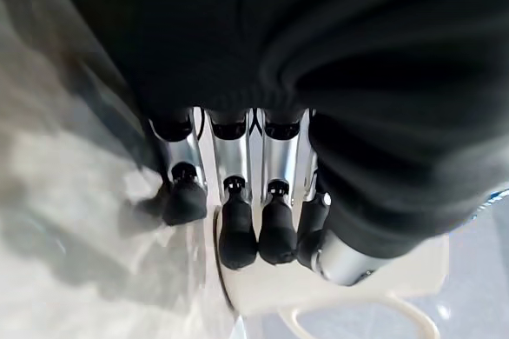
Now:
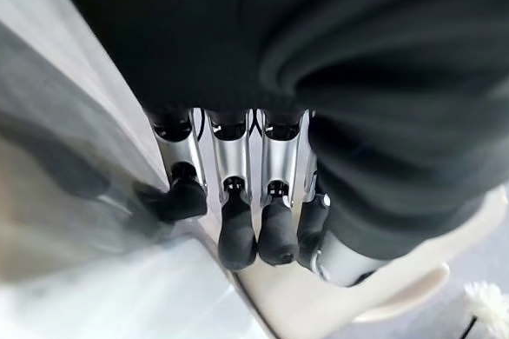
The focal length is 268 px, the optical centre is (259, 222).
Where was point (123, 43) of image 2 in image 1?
on the gripper
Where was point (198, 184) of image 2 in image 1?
on the gripper
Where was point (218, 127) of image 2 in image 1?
on the gripper
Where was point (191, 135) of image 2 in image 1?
on the gripper
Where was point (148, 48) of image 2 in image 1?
on the gripper
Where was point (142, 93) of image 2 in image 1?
on the gripper
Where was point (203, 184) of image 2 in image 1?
on the gripper
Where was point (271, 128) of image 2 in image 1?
on the gripper
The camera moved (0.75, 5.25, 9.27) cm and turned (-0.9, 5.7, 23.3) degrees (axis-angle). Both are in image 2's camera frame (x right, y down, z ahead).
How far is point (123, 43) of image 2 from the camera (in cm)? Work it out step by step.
In image 1: it moves with the camera, so can't triangulate
Depth by eye ≈ 6.1 cm
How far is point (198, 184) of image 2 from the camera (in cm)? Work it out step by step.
In image 1: it moves with the camera, so can't triangulate
Depth by eye ≈ 12.4 cm
